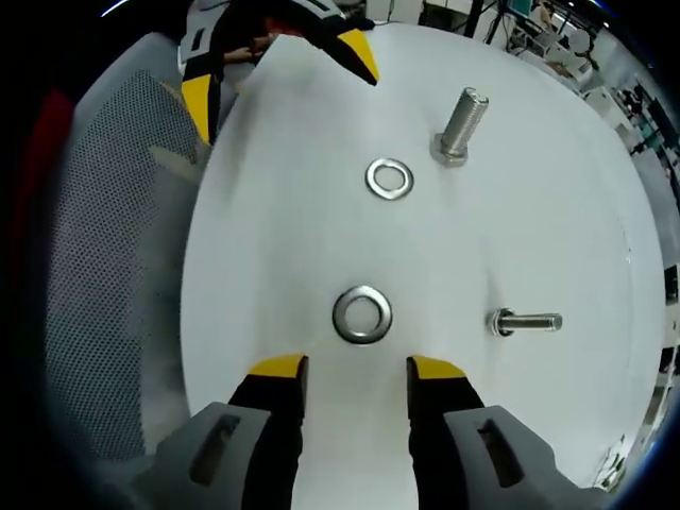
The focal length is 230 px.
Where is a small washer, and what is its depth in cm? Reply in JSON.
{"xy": [362, 291], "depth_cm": 13.6}
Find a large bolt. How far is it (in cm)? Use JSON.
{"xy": [449, 143], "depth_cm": 14.0}
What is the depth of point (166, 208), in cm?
17.0
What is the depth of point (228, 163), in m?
0.164
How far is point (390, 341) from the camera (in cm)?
13.0
